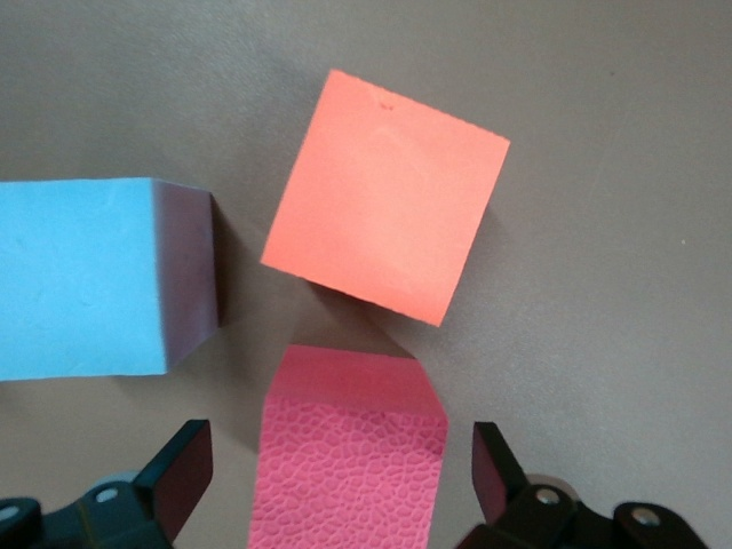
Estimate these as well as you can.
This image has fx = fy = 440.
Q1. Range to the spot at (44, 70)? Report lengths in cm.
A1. About 18.0 cm from the camera.

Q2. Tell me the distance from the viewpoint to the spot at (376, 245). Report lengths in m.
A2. Depth: 0.136 m.

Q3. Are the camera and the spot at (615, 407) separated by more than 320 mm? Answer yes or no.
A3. no

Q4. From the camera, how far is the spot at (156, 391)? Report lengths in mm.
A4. It's 199 mm away.

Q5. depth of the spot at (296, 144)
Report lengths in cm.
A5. 18.9 cm, roughly.

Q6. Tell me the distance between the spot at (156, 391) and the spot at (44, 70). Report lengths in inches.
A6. Straight line: 5.6 in.

